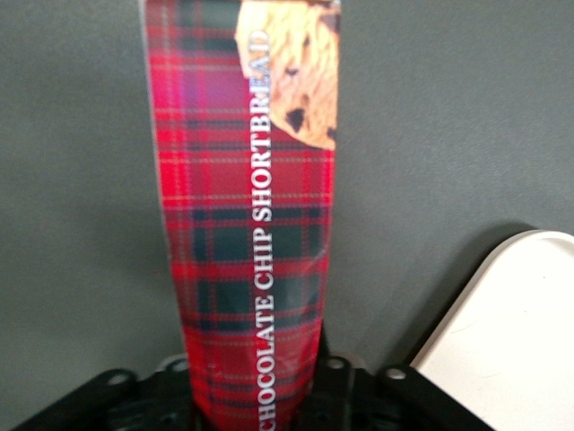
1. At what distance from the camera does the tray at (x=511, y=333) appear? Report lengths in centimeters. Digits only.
20.2
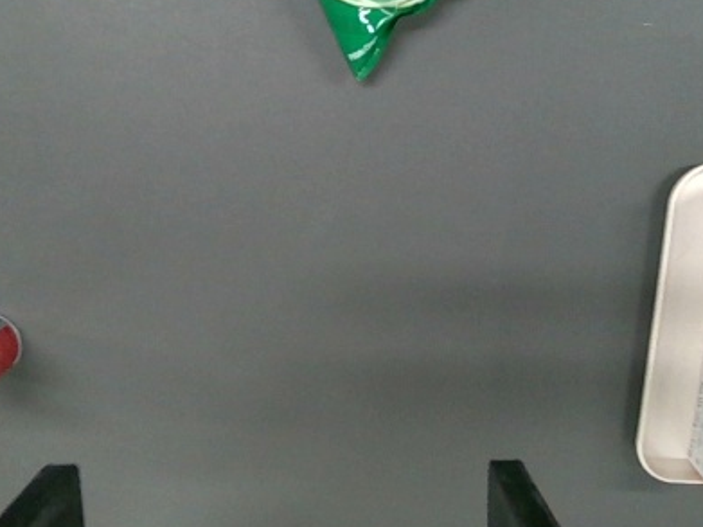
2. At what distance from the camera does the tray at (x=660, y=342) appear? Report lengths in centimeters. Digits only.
56.6
